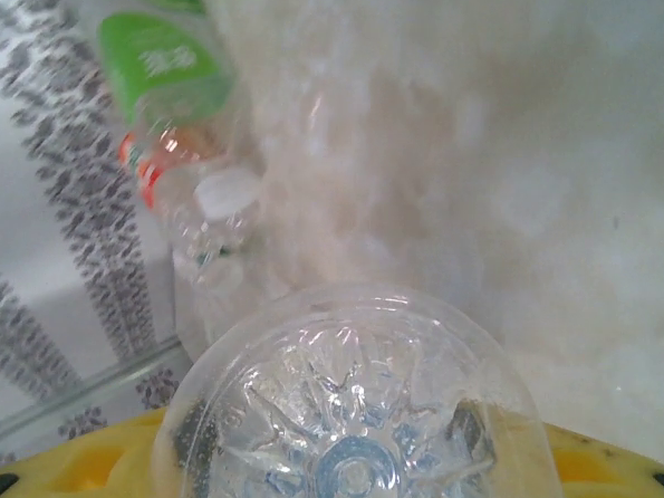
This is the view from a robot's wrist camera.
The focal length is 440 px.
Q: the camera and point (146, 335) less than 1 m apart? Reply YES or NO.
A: YES
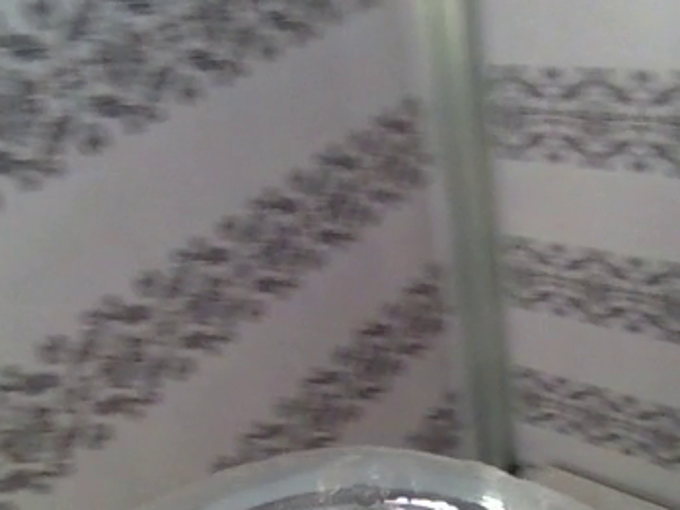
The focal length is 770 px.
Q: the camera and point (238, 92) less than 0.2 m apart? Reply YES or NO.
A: NO
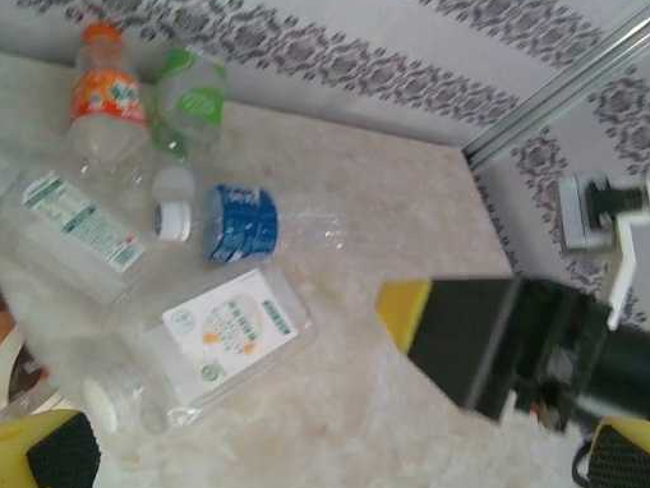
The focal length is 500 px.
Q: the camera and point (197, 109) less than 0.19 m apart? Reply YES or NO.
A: NO
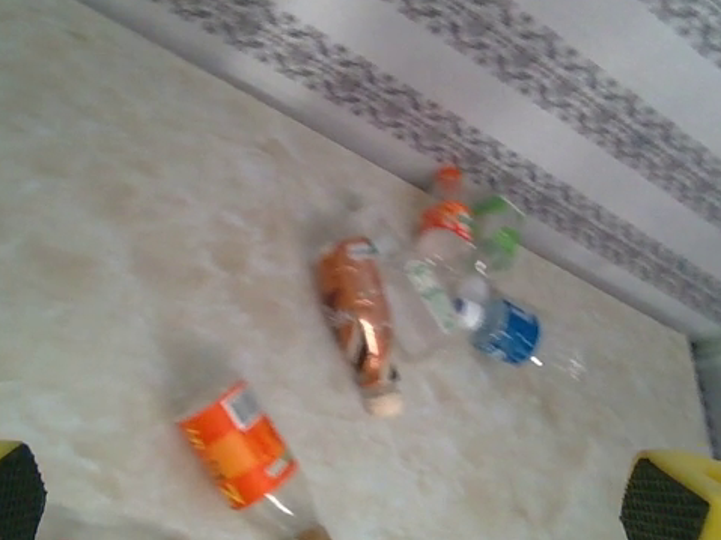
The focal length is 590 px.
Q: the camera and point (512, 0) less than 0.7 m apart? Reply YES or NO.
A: YES
